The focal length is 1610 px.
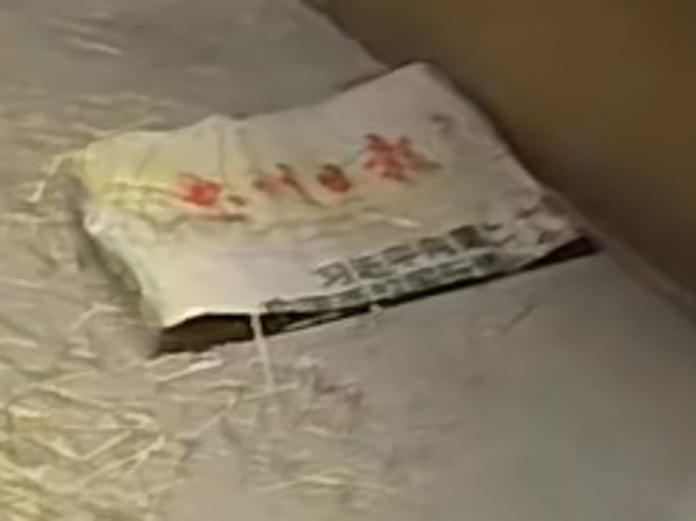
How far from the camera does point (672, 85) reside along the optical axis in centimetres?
68.6

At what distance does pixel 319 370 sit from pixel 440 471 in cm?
6.7

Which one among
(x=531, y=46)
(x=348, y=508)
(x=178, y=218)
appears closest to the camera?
(x=348, y=508)

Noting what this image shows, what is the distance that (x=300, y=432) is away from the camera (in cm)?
61.4

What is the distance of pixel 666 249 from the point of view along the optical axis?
0.700m

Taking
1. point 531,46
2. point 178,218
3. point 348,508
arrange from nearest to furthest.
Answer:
point 348,508
point 178,218
point 531,46

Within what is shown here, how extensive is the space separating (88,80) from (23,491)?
287 mm

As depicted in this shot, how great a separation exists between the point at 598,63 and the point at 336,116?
0.428 feet

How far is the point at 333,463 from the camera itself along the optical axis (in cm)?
60.4

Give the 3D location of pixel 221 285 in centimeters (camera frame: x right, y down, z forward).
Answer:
(-5.1, 1.0, 65.3)

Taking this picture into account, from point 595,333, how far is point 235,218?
6.25 inches

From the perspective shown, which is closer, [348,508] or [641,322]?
[348,508]

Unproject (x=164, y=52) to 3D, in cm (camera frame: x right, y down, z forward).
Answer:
(-9.3, -10.6, 81.8)

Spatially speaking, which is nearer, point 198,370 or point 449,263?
point 198,370

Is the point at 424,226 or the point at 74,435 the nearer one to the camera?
the point at 74,435

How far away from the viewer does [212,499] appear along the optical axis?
1.892 ft

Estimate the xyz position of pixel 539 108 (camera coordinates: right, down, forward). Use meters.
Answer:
(0.087, -0.069, 0.762)

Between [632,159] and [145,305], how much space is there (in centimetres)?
22.1

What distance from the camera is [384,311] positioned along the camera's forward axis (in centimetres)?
67.6

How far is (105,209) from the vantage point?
0.686 meters

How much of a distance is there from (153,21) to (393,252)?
0.724 ft

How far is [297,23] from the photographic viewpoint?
855mm

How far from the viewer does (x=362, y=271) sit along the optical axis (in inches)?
27.02
